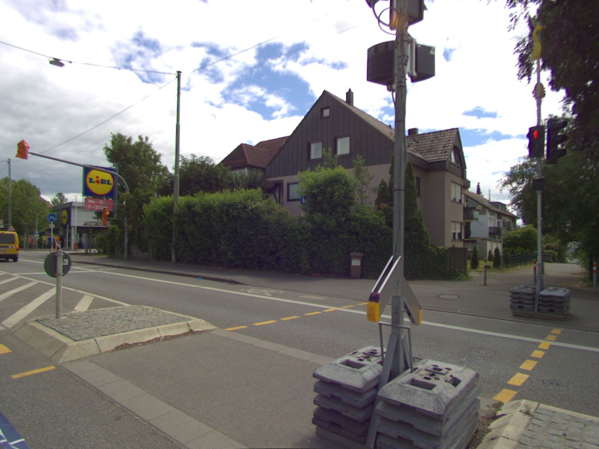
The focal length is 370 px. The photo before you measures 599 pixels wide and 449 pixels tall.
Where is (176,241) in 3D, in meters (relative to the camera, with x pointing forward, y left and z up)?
(19.07, 6.35, -0.84)

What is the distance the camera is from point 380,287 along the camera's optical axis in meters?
11.3

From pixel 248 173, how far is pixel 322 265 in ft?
61.8

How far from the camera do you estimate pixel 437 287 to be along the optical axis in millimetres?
10973

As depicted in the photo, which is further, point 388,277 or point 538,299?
point 388,277

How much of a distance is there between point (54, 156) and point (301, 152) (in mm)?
15600

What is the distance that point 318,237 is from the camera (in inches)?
554

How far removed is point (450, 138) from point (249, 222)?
17.7 metres

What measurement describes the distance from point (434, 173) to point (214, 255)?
16.4 metres

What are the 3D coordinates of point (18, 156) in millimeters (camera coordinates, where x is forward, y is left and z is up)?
(18392, 14317, 3356)

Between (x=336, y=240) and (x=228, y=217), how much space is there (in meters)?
5.23

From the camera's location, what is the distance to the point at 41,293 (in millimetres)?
8737

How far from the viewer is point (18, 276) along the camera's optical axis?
12768 mm

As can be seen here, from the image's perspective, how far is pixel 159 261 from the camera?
20.7m

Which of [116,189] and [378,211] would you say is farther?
[116,189]

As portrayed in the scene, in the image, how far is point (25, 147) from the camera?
18605mm

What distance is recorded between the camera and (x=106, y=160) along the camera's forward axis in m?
33.0

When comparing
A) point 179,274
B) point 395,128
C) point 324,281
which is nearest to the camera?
point 395,128

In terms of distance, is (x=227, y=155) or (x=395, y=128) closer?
(x=395, y=128)

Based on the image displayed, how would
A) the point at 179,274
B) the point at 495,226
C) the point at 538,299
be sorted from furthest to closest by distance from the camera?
1. the point at 495,226
2. the point at 179,274
3. the point at 538,299

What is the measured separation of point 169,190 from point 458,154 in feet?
68.5

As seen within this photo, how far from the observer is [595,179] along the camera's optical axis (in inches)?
503

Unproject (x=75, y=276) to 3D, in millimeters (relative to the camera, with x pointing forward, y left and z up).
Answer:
(13463, 8270, -1879)
